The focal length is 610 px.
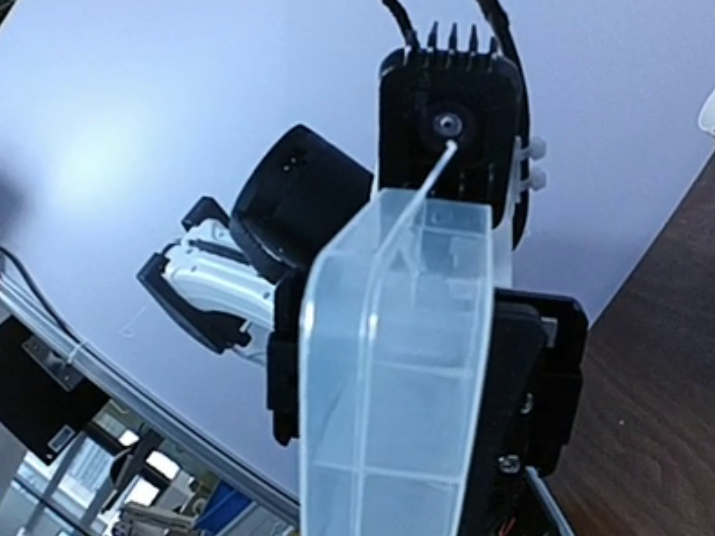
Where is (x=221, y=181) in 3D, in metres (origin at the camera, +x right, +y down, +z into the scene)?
(-0.179, -0.114, 0.788)

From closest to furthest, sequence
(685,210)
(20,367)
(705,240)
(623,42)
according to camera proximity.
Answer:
1. (705,240)
2. (685,210)
3. (623,42)
4. (20,367)

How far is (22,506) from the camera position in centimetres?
380.7

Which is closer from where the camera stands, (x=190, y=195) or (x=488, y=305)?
(x=488, y=305)

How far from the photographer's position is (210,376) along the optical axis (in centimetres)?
81.5

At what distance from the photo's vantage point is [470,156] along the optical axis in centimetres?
15.5

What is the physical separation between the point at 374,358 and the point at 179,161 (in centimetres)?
76.7

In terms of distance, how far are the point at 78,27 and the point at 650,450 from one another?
34.33 inches

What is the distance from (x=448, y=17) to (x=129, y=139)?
1.501 ft

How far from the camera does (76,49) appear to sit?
770mm

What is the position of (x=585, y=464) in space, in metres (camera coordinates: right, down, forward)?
(0.223, 0.192, 0.551)

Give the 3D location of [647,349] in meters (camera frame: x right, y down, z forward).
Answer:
(0.302, 0.084, 0.587)

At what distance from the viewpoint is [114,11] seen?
0.765m

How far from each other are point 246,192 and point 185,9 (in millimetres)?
629

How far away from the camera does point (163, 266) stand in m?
0.481

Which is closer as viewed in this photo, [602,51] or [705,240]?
[705,240]

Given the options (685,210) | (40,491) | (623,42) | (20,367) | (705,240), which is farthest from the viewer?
(40,491)

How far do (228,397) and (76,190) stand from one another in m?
0.359

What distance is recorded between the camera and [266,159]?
25.6 cm

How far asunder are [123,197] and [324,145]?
60.7 centimetres

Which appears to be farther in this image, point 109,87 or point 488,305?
point 109,87

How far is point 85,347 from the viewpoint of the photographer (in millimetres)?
810

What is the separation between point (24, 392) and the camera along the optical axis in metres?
0.864
